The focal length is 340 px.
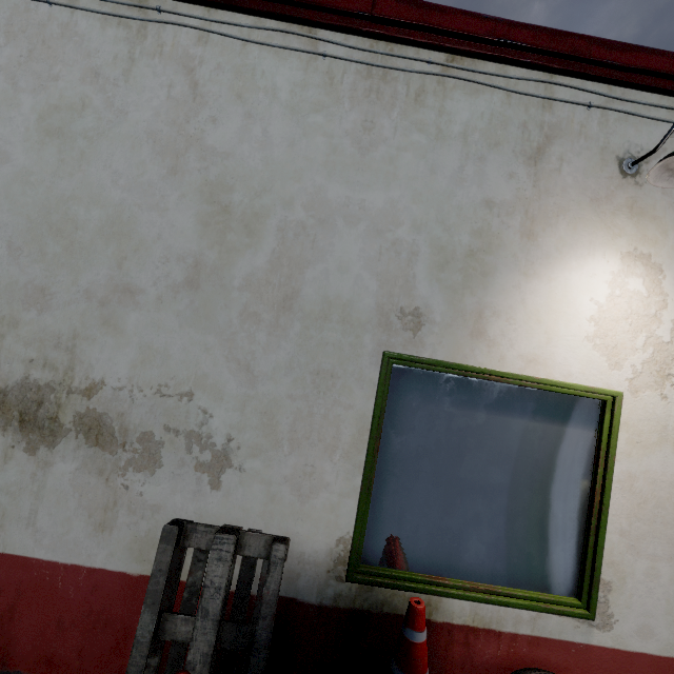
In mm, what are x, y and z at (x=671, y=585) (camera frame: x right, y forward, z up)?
(2347, 2365, -1741)

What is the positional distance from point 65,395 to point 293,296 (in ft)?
5.55

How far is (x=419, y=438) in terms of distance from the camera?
242 cm

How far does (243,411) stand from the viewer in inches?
91.9

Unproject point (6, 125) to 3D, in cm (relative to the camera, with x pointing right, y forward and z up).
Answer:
(-233, 238, 149)

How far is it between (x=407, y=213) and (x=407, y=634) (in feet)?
8.70

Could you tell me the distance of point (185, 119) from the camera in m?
2.42

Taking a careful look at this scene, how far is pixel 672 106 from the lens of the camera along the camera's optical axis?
2518mm

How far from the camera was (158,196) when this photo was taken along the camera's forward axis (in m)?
2.39

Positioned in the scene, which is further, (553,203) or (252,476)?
(553,203)

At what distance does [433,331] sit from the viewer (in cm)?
240

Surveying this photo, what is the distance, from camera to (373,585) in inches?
89.7

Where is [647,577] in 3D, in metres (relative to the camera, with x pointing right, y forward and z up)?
(2.17, 2.36, -1.69)

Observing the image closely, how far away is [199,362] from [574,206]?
2934mm

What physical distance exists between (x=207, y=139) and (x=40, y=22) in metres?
1.47

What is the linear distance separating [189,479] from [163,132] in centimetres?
245

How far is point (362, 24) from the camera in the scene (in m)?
2.44

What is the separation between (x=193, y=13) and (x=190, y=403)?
2.83 metres

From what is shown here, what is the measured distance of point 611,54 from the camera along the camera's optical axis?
246 centimetres
